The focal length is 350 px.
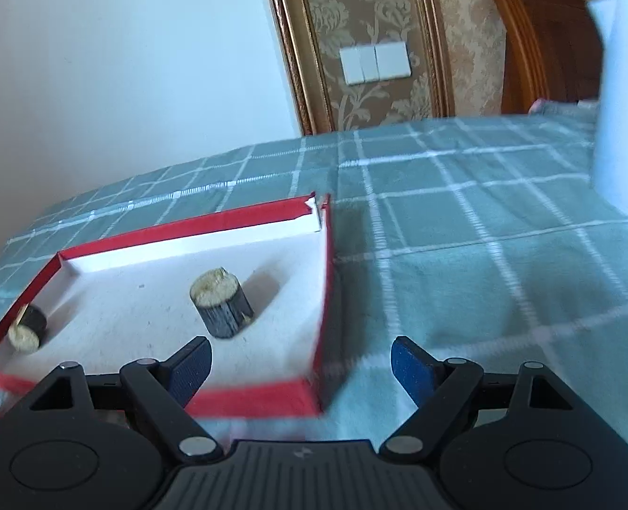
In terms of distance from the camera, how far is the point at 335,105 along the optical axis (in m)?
0.784

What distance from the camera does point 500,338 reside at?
18.4cm

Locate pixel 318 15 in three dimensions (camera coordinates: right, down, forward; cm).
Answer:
(1.4, -54.2, 66.5)

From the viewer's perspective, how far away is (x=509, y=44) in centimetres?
75.8

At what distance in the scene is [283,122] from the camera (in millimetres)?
862

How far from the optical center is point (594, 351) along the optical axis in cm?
15.4

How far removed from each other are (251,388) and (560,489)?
0.136 meters

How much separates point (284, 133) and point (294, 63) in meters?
0.206

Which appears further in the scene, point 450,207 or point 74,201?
point 74,201

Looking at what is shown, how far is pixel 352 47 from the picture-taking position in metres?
0.719

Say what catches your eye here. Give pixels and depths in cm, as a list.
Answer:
- upright stub [222, 304]: 21.4 cm

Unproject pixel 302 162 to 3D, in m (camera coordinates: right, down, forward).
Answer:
(-0.016, -0.131, 0.487)

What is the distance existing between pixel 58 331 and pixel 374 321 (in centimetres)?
28.2

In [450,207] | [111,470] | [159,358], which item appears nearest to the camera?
[111,470]

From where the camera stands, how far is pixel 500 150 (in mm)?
412

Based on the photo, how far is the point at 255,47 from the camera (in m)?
0.751

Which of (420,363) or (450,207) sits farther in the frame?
(450,207)

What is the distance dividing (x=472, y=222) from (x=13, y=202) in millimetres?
1156
